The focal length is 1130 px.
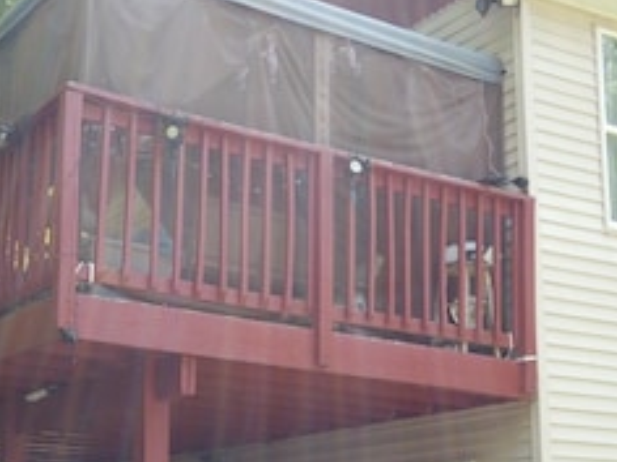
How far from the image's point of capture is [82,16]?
6.42 m

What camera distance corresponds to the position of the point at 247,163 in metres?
6.35

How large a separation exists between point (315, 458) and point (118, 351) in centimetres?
367

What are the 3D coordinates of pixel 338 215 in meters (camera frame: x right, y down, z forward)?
(0.19, -0.10, 7.42)

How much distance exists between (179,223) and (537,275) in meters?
2.78

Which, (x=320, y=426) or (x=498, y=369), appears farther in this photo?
(x=320, y=426)

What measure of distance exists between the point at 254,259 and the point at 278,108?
3.21 feet

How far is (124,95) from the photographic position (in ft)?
21.3

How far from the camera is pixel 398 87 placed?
7.69 m

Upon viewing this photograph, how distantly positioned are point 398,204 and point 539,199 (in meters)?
1.08

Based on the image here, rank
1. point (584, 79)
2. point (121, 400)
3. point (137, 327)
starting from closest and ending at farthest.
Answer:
point (137, 327)
point (121, 400)
point (584, 79)

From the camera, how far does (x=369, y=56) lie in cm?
765

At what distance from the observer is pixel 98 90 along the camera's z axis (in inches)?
243

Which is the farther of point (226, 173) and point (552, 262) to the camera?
point (552, 262)

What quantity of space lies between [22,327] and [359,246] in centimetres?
262

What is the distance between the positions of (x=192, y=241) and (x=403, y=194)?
4.44 feet

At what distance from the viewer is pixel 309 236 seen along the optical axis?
6.52m

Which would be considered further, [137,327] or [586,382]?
[586,382]

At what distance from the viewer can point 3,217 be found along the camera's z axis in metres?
6.47

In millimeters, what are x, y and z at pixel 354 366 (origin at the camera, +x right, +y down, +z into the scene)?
(264, 791, 6535)

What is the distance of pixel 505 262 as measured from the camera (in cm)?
754

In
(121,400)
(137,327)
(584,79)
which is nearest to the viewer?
(137,327)

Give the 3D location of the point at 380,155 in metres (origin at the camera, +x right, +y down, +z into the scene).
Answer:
(0.47, -0.49, 7.58)
